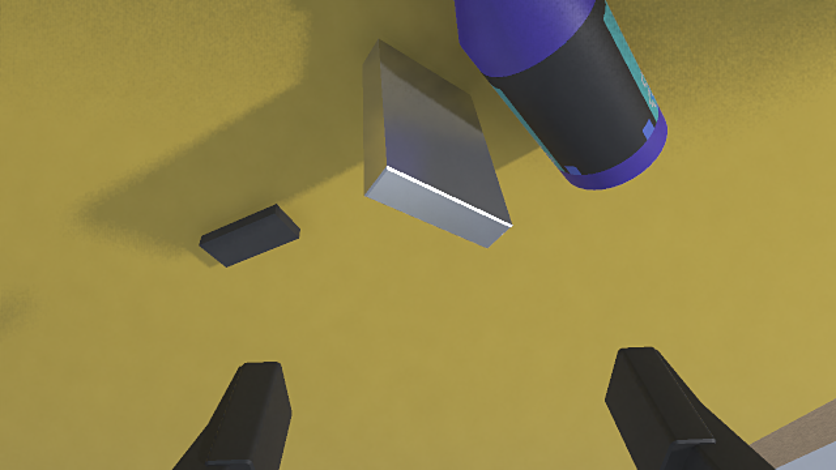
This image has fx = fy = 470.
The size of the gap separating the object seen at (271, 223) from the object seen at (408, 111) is 4.6 in.
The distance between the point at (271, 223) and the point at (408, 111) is 6.0 in.
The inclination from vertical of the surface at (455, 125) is 0°.
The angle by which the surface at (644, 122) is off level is 40°.
